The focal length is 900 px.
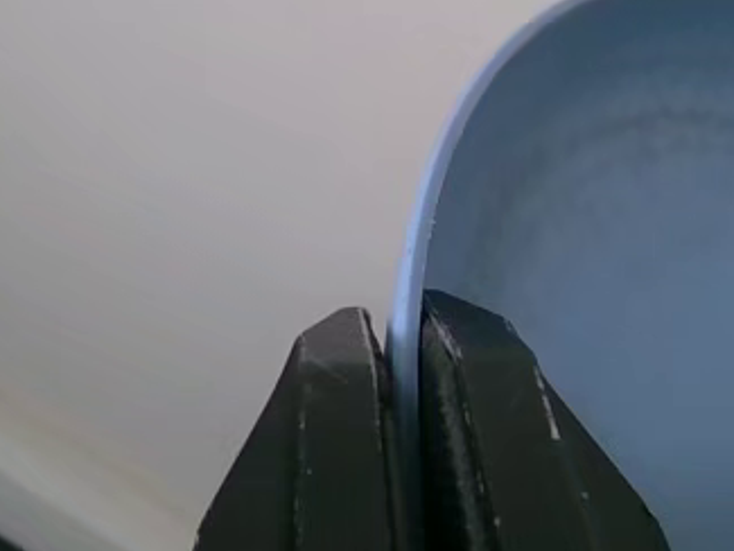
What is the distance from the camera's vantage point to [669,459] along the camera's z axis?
137 mm

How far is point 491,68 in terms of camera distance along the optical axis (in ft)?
0.382

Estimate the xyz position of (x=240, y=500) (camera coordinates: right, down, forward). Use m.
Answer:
(-0.010, 0.017, 0.067)

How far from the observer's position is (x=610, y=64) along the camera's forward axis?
0.141 metres

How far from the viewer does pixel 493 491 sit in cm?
6.6

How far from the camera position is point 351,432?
71 millimetres

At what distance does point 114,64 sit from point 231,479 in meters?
0.812

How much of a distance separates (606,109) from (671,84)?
1.6 centimetres

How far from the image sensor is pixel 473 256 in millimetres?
123

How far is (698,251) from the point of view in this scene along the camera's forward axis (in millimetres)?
152

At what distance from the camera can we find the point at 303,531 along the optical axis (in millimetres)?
64

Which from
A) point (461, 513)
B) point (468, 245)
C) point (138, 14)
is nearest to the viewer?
point (461, 513)

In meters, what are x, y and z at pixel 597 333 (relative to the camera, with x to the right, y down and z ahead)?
(0.035, 0.009, 0.138)

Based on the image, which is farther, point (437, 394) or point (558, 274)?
point (558, 274)

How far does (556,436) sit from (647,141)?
9.1 cm

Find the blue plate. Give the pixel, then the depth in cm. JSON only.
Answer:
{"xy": [674, 389], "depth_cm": 14.3}

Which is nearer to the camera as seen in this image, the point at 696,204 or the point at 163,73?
the point at 696,204

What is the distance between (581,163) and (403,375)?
0.227 feet
